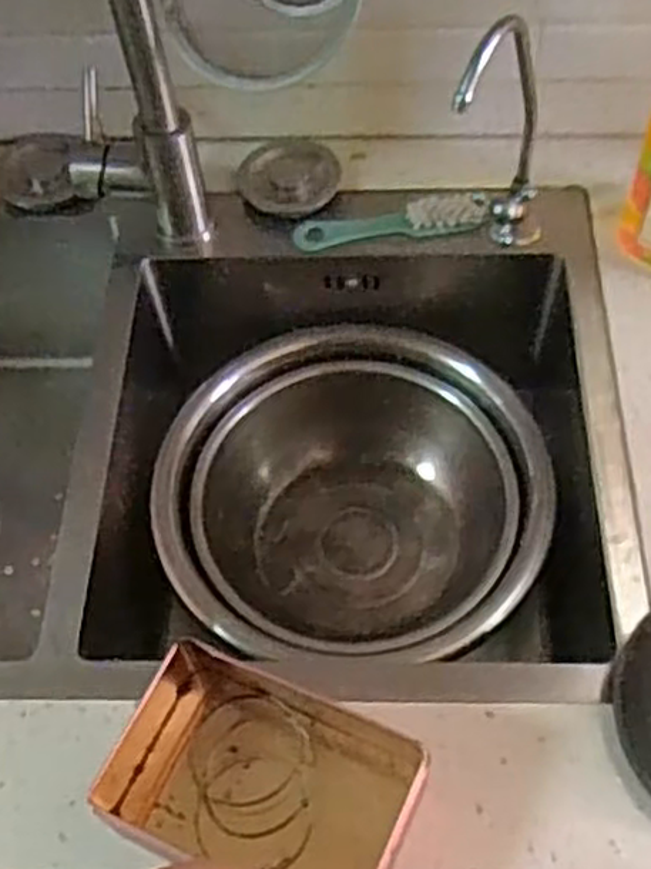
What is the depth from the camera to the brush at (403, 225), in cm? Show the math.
Edge pixels: (292, 232), (489, 208)
True size parallel to the image plane ≈ 15.8 cm
Apparent size = √((489 - 292)² + (232 - 208)²) = 198 px
Focal length ≈ 980 px
Distance from the camera = focal length · true size / apparent size = 980 · 15.8 / 198 = 78.2 cm
